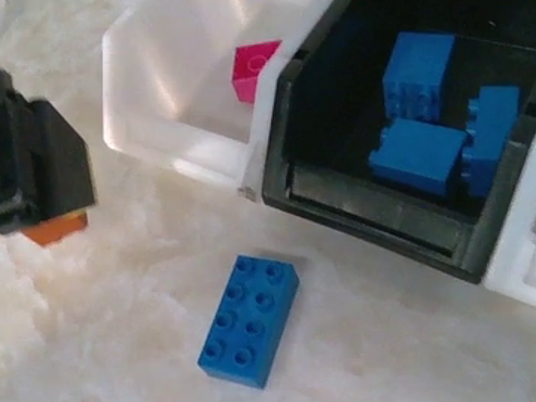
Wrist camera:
Q: Which way should the square blue brick @ [417, 155] slide to get closer to the centre of the photo, left or right?
A: left
Q: Treated as a south-up map, would the short blue brick @ [238, 353] lie to the south of the square blue brick @ [417, 155]?
A: no
Q: Trimming the picture from its left side, which would disappear sooner: the short blue brick @ [238, 353] or the square blue brick @ [417, 155]?
A: the short blue brick
